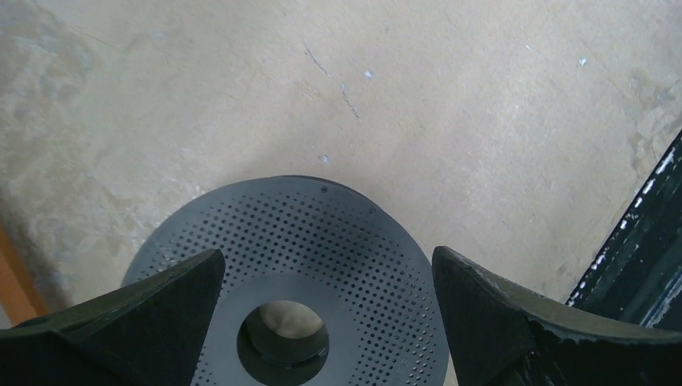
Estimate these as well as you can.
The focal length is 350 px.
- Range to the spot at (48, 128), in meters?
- 0.251 meters
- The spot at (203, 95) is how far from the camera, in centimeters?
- 25.4 centimeters
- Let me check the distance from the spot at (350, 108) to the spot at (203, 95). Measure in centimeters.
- 10.9 centimeters
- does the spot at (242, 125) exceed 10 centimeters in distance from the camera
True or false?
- true
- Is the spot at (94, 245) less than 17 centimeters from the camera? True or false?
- false
